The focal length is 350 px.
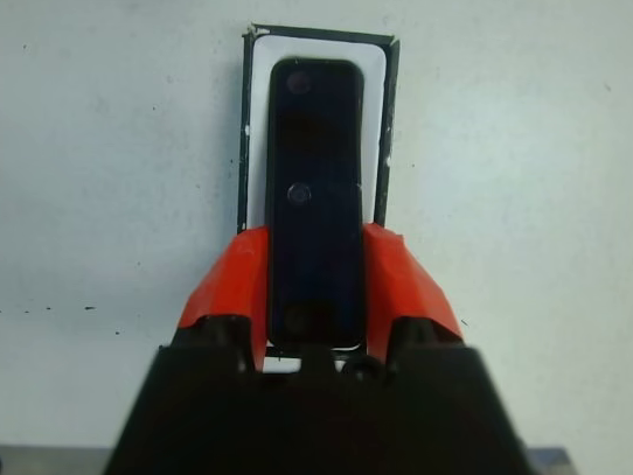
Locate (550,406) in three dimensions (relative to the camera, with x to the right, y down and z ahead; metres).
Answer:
(0.099, 0.072, 0.142)

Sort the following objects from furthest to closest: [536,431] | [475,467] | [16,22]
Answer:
[536,431]
[16,22]
[475,467]

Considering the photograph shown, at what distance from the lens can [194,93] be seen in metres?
0.127

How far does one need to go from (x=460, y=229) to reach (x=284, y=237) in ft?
0.234

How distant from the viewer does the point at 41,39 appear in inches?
4.86

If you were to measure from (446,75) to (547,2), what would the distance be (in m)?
0.045

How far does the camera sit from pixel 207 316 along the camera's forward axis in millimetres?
74

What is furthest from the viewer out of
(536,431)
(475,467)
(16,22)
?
(536,431)

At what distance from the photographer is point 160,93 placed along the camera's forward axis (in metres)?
0.127

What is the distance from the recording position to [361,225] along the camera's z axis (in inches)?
4.24

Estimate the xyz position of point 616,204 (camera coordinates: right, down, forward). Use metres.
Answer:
(0.117, -0.013, 0.137)

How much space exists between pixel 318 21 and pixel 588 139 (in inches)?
4.32

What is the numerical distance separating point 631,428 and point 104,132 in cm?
24.7

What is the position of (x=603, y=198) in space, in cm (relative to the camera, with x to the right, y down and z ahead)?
(11.2, -1.5, 13.7)

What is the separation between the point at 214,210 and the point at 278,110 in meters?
0.044

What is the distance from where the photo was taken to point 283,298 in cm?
10.5

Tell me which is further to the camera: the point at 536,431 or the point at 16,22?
the point at 536,431

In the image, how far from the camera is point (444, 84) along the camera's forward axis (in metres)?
0.131

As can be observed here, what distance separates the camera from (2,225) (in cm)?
12.7

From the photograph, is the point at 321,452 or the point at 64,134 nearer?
the point at 321,452

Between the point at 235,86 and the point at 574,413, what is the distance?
0.623 ft

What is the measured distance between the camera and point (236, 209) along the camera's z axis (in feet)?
0.428
